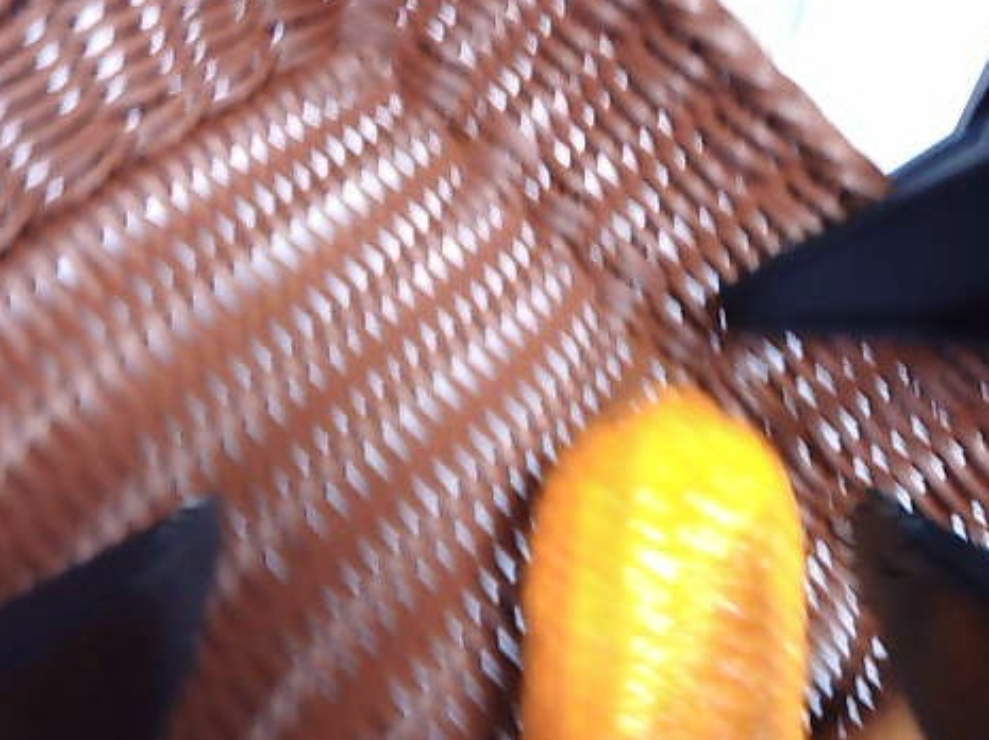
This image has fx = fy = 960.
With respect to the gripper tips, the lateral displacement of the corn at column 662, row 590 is 2.3 cm right.
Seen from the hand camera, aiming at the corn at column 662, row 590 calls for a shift down.
